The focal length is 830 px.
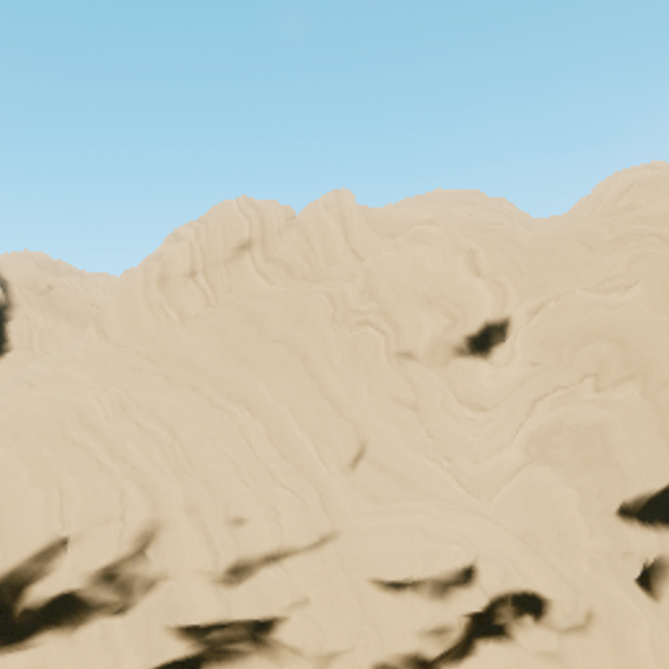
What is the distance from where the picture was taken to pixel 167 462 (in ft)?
96.7

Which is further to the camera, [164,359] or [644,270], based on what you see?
[164,359]

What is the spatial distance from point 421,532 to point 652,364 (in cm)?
976

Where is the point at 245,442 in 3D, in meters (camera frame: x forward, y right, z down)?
(31.74, -3.59, 4.27)

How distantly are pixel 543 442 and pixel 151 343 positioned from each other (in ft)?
56.6

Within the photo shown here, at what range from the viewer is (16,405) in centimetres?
3182

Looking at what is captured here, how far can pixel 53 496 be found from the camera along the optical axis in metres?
27.5

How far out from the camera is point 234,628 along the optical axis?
2730cm

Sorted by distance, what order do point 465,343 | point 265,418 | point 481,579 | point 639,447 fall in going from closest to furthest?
point 481,579 < point 639,447 < point 265,418 < point 465,343

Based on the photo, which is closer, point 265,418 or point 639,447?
point 639,447

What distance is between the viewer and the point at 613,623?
1068 inches

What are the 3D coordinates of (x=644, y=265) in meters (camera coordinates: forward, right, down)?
(33.42, 11.32, -2.38)

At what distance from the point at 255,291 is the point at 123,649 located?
19.4 meters

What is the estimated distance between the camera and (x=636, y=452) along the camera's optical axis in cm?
2908

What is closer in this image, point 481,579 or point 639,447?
point 481,579

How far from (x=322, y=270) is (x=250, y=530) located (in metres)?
16.0

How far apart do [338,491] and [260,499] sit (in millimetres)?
3120

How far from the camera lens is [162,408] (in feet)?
104

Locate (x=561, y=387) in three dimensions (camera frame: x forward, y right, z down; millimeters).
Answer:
(31395, 7953, 2080)

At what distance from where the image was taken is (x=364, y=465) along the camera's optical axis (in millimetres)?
32781

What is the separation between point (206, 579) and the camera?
27404 mm

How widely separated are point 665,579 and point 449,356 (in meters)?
11.9

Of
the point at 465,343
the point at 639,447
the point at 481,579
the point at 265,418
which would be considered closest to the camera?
the point at 481,579
